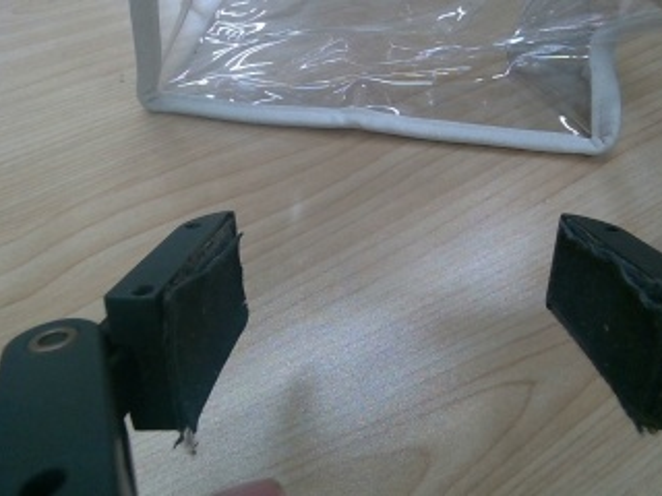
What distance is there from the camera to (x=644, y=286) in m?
0.073

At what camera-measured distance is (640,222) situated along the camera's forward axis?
16.2 cm

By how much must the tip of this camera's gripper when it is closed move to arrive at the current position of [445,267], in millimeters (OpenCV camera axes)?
(28, 12, 53)

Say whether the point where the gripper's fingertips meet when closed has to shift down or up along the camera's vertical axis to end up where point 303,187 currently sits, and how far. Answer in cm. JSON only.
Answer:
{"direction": "up", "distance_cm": 2.0}

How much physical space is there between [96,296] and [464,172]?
14.6 centimetres

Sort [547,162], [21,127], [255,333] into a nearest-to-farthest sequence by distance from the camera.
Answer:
1. [255,333]
2. [547,162]
3. [21,127]

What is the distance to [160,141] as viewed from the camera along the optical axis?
20.1 cm

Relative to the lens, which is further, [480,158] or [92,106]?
[92,106]

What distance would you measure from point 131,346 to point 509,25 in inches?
9.21

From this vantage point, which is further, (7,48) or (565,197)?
(7,48)

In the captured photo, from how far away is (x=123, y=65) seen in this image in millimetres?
229

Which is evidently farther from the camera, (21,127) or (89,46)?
(89,46)

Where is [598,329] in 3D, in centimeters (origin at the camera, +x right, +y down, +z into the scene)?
(5.5, 1.7, 8.7)

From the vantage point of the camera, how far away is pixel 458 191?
0.176 meters

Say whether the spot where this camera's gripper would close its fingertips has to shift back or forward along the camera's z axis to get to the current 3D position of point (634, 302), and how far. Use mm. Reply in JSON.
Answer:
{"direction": "back", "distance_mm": 32}

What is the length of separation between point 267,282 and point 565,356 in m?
0.104

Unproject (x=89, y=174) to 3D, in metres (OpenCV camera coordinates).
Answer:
(-0.099, -0.030, 0.193)

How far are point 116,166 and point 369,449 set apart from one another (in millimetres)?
151

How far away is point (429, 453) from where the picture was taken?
5.10 inches

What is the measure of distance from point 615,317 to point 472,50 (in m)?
0.175

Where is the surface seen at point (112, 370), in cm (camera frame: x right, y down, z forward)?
(-3.3, 1.9, 7.1)

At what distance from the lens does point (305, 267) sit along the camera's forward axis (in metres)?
0.164

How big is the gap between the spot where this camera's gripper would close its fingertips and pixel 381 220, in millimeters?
65

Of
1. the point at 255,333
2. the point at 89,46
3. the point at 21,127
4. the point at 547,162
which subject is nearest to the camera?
the point at 255,333

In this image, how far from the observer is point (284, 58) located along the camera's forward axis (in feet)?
0.721

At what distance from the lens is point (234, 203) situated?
7.12 inches

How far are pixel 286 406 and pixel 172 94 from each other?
0.148 meters
